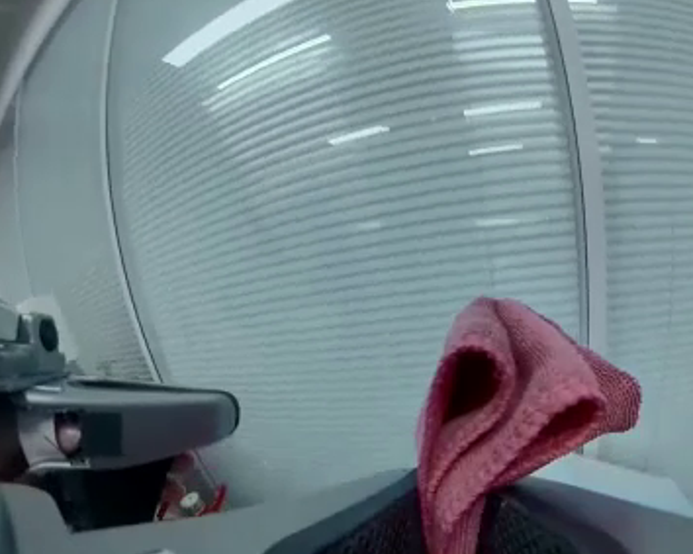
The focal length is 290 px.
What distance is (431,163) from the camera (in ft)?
1.540

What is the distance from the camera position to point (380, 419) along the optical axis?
606mm

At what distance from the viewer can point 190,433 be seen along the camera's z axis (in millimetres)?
145

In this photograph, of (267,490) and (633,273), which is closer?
(633,273)

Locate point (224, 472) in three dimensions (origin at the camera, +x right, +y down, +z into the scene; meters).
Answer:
(-0.450, 0.623, 0.899)

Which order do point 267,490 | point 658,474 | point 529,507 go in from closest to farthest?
point 529,507 < point 658,474 < point 267,490

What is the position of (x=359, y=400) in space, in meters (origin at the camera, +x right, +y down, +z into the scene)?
(0.018, 0.266, 0.619)

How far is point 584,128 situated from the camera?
340 mm

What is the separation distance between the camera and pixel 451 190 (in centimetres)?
46.4

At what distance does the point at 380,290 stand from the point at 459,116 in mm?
332

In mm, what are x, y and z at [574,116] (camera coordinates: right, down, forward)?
(328, -269, 344)

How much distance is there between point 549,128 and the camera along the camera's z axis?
14.76 inches

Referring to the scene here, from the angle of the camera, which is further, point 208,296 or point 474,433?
point 208,296

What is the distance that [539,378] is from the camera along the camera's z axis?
0.207 ft

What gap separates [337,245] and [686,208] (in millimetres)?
635

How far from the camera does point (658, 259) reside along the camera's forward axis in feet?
1.031

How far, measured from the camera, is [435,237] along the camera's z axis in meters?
0.489

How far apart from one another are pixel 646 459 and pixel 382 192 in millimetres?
812

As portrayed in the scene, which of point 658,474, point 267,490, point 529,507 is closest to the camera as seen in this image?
point 529,507

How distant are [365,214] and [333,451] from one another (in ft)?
1.843

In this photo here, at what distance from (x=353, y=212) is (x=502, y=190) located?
0.261m

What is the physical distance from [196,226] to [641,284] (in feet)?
3.046

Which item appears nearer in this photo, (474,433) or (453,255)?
(474,433)
